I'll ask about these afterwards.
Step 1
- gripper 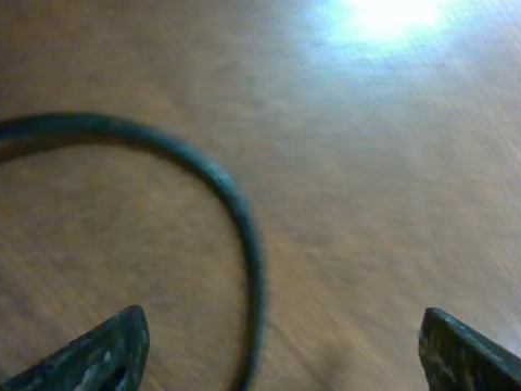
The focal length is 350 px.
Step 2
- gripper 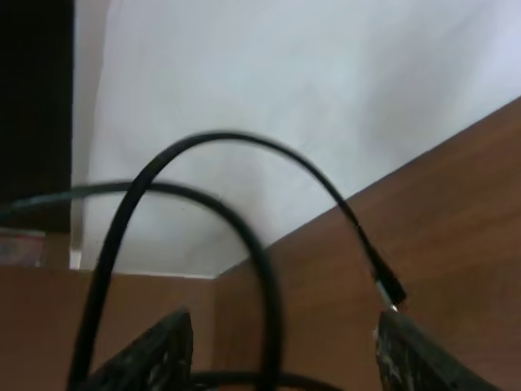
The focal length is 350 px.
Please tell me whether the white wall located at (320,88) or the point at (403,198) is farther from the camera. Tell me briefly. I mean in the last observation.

The point at (403,198) lies farther out.

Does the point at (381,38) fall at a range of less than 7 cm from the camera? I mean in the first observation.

no

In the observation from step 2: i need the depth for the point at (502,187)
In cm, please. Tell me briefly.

Estimated at 33.0 cm.

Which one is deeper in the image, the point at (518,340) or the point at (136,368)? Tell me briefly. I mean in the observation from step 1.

The farther one is the point at (518,340).

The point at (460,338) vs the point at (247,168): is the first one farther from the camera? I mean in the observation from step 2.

no

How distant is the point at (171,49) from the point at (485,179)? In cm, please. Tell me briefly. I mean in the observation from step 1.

Around 12.3 cm.

